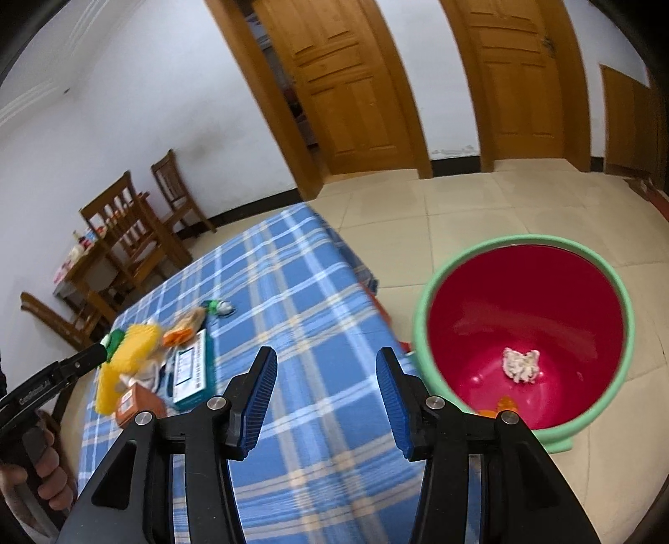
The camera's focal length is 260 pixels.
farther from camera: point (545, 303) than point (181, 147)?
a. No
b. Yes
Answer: a
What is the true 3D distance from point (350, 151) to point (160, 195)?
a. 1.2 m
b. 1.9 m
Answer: b
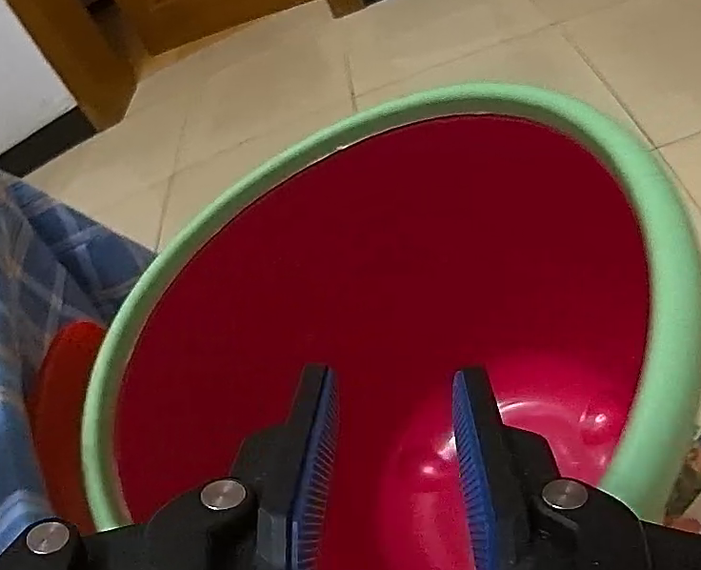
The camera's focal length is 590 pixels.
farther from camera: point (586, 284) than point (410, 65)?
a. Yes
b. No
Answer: b
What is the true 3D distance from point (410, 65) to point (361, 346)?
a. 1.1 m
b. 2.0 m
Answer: a
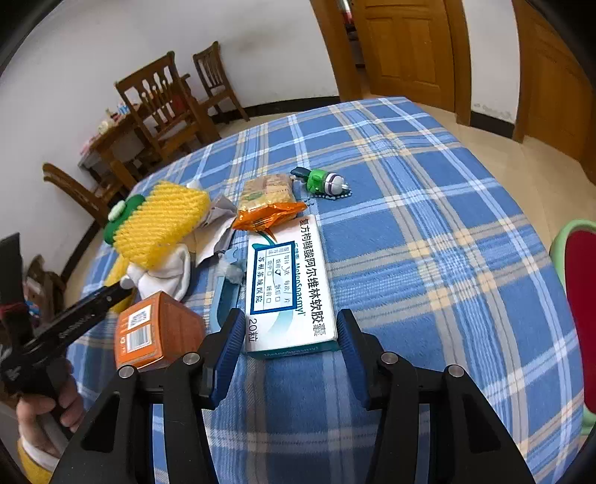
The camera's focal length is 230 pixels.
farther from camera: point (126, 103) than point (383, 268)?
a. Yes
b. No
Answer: a
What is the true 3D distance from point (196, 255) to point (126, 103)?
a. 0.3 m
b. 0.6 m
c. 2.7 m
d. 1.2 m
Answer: d
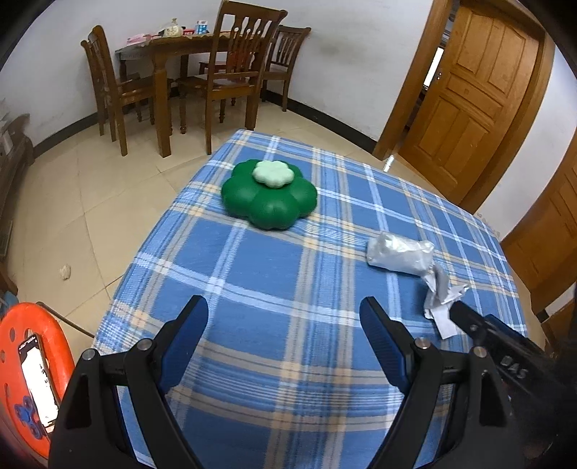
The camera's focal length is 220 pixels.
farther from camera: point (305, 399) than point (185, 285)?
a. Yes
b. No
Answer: b
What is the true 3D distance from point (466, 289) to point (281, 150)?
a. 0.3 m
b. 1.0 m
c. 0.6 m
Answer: a
